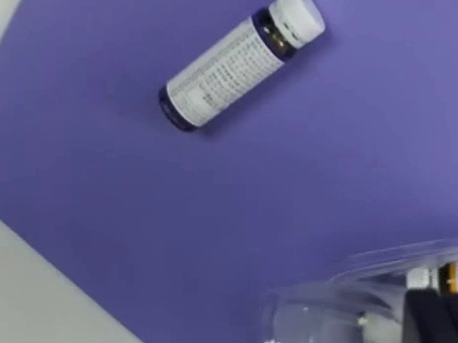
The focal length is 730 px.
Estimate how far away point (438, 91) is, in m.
0.313
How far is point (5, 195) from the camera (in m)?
0.390
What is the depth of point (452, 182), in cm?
32.3
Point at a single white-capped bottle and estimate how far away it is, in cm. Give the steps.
Pixel: (230, 71)
Opposite edges: (167, 117), (314, 4)
Apparent size = √((314 - 167)² + (117 - 4)²) = 185 px
True size ≈ 8.1 cm
Depth = focal length × true size / apparent size = 730 × 8.1 / 185 = 32.0 cm
